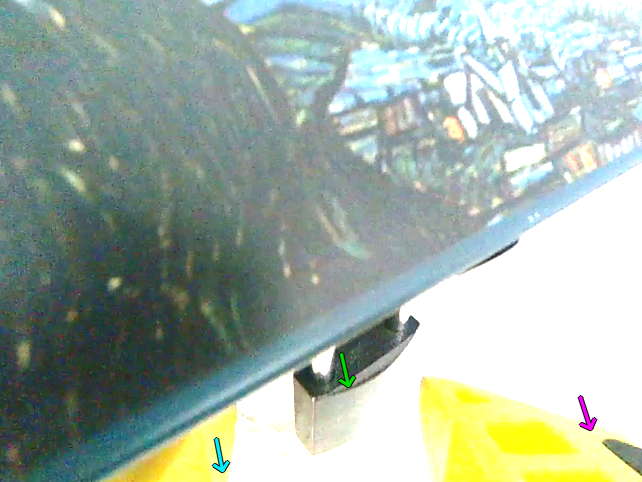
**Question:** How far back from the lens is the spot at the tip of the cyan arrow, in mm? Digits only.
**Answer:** 76

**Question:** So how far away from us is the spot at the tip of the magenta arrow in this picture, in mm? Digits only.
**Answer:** 67

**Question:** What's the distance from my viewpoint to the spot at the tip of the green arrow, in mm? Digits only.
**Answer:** 84

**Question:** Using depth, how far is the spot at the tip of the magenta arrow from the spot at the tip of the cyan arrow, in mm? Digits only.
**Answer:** 64

